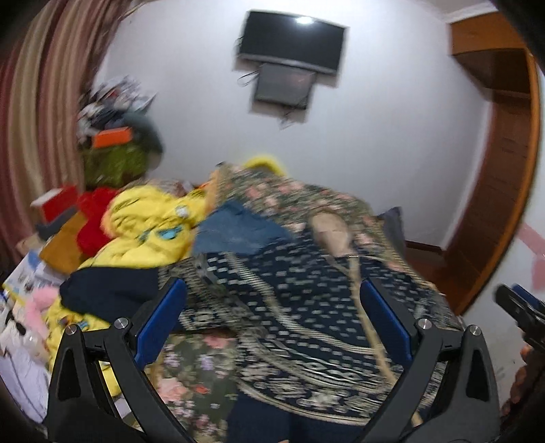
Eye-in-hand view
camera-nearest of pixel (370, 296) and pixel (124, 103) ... pixel (370, 296)
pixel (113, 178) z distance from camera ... 112 cm
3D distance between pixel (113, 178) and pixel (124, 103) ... 57 cm
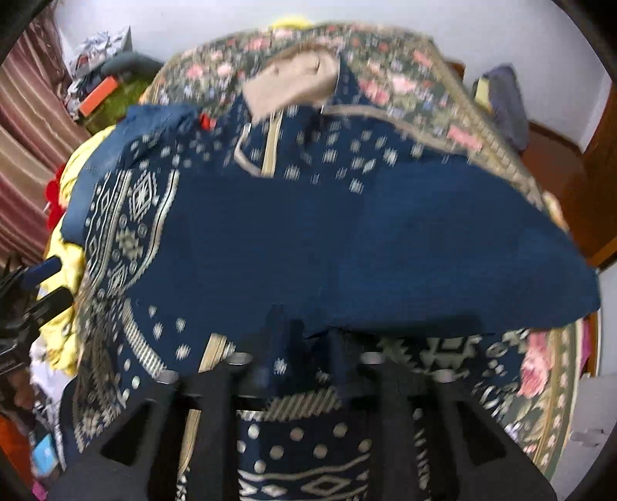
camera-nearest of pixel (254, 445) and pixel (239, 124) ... pixel (254, 445)
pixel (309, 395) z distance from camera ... 13 cm
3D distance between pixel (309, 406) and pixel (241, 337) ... 6 cm
